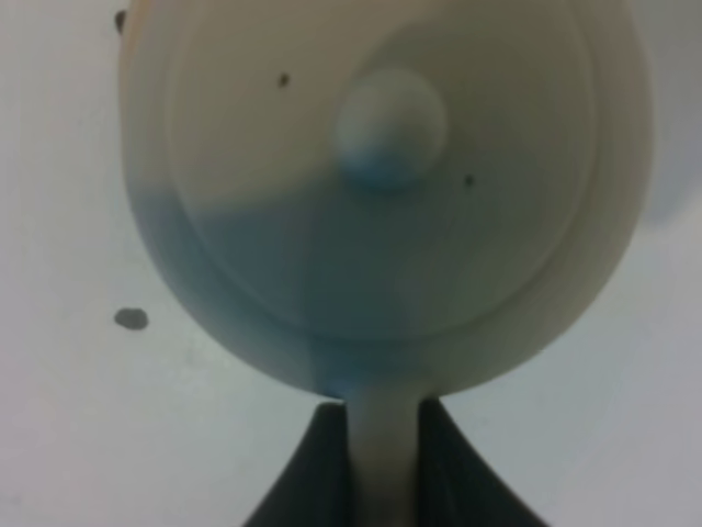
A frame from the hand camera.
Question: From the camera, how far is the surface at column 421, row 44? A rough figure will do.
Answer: About 15 cm from the camera.

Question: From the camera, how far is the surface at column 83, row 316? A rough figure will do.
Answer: About 19 cm from the camera.

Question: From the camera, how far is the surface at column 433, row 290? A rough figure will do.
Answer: About 17 cm from the camera.

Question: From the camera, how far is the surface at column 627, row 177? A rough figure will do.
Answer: About 17 cm from the camera.

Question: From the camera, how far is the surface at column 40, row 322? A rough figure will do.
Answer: About 19 cm from the camera.

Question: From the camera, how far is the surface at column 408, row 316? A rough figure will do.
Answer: About 17 cm from the camera.

